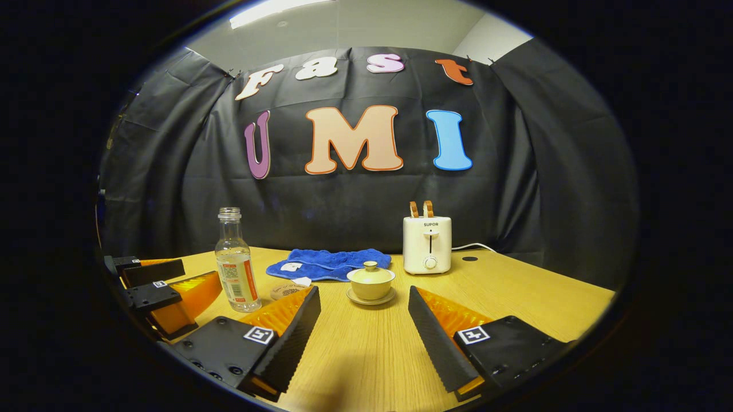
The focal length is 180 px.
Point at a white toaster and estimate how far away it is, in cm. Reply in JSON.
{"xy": [426, 243], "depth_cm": 44.0}
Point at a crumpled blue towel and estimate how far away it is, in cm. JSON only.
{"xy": [329, 262], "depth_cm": 49.8}
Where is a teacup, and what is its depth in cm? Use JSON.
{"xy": [370, 284], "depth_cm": 28.9}
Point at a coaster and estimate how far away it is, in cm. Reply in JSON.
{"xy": [286, 290], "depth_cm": 33.6}
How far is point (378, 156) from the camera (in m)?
0.655
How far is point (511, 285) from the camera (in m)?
0.284
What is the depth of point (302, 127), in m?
0.655
